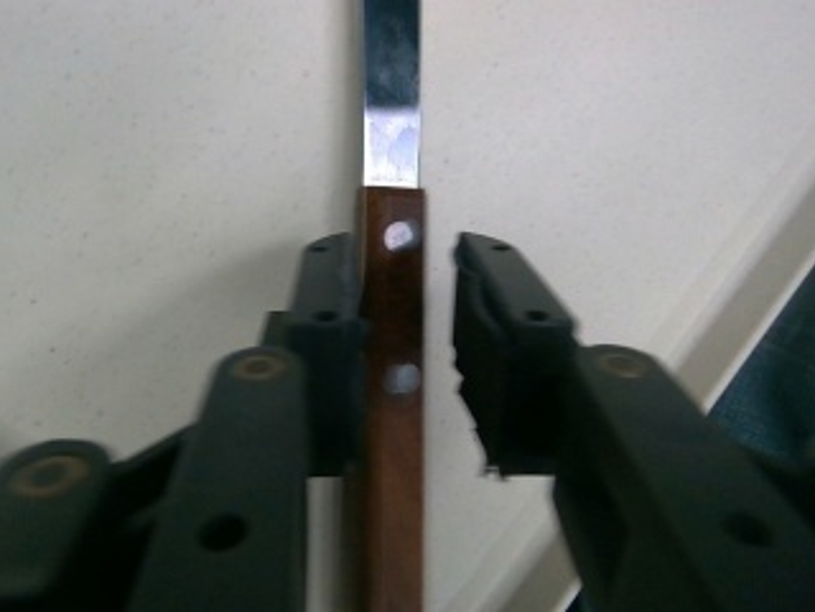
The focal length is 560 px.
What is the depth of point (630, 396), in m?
0.068
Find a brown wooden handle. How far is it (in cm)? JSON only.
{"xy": [390, 207], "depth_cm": 10.0}
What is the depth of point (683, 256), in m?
0.147
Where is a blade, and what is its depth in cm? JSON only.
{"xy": [401, 131], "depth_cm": 11.1}
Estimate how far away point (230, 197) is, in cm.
10.4
